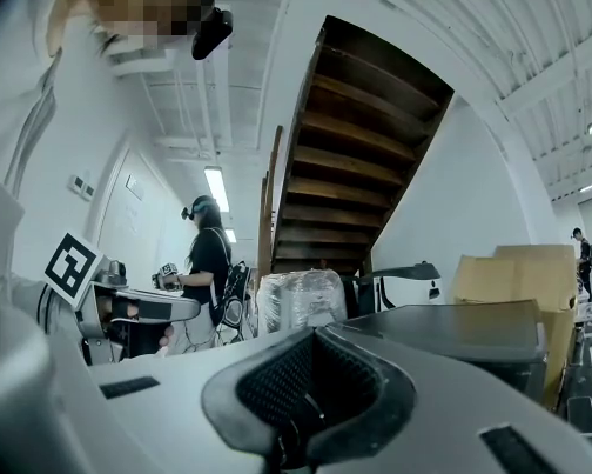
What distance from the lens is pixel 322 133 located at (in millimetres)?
1258

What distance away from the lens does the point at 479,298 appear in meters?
0.500

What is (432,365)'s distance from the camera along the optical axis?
0.171 ft

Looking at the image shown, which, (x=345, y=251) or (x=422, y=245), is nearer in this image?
(x=422, y=245)

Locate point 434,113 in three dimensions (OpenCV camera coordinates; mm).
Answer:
(1265, -1188, 1173)

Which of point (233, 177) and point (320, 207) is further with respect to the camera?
point (233, 177)

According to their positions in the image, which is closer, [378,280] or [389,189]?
[378,280]

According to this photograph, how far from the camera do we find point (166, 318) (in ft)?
0.548

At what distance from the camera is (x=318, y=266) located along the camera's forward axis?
2180 millimetres

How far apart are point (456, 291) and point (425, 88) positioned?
171.0 centimetres

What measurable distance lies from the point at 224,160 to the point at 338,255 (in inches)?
73.76

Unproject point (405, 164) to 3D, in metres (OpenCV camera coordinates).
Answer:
(1.102, -0.755, 1.523)

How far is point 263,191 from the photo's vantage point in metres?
2.181

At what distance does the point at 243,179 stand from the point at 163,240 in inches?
52.39

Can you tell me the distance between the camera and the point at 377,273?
1356 mm

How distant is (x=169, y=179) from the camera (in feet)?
6.590

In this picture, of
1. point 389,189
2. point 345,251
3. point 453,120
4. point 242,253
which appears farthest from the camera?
point 242,253

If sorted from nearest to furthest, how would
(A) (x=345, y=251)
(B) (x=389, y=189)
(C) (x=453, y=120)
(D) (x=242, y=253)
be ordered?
(C) (x=453, y=120) → (B) (x=389, y=189) → (A) (x=345, y=251) → (D) (x=242, y=253)

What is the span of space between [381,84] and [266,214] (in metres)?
1.706

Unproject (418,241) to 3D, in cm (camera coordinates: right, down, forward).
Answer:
(118.1, 4.5, 147.0)

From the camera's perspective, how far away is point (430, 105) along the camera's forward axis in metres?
1.105

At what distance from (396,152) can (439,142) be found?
1.477ft

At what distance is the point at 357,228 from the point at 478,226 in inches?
51.25
